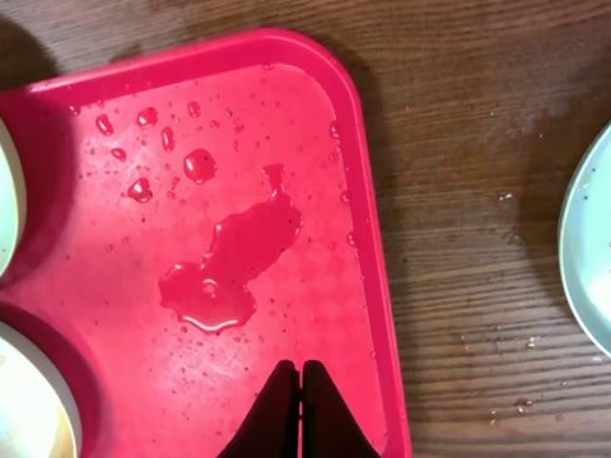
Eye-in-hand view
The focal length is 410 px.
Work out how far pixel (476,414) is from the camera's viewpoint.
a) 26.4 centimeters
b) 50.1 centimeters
a) 26.4 centimeters

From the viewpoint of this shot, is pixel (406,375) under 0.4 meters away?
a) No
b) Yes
b) Yes

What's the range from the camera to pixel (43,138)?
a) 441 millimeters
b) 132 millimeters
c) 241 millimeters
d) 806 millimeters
c) 241 millimeters

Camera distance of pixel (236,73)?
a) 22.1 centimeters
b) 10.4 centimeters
a) 22.1 centimeters

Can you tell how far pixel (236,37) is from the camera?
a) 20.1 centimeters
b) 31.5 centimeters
a) 20.1 centimeters

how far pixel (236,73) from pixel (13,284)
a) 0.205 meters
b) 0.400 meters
a) 0.205 meters

